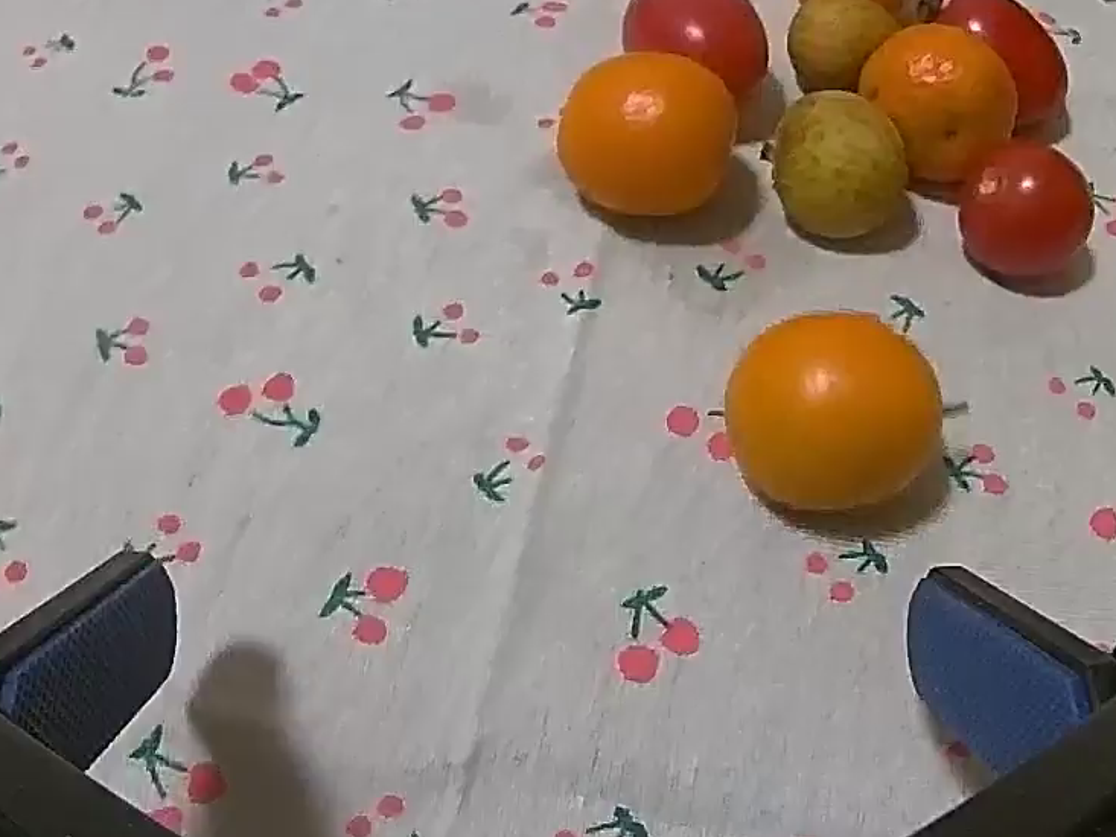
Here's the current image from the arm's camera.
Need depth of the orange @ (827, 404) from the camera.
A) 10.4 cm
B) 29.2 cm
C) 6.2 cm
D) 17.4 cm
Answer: D
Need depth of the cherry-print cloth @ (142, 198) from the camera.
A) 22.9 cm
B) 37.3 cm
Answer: A
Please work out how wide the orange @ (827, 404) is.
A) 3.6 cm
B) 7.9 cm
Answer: A
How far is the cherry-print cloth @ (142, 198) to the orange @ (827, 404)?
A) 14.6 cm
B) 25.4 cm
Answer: A
